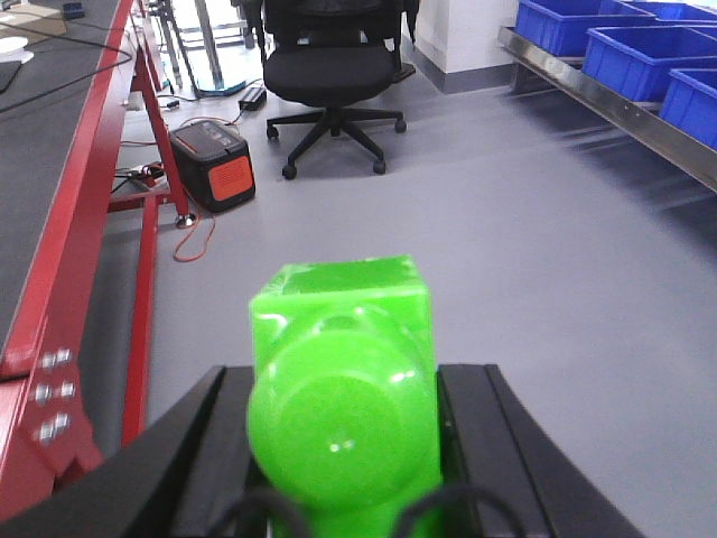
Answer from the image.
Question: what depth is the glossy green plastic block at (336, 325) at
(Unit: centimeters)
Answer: 9.2

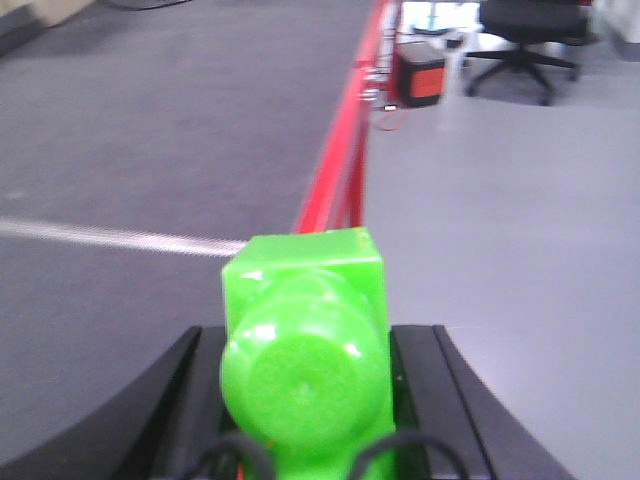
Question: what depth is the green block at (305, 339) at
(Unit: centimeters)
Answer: 8.7

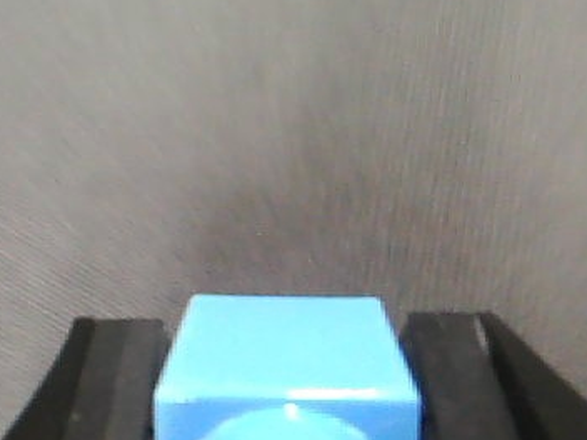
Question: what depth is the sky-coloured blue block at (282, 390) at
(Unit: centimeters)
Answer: 8.9

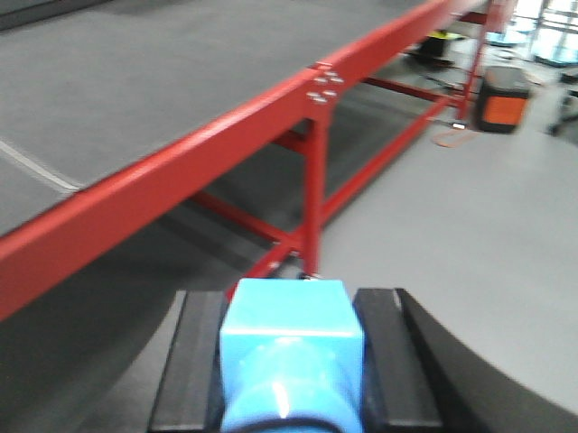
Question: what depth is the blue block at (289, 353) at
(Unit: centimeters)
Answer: 9.4

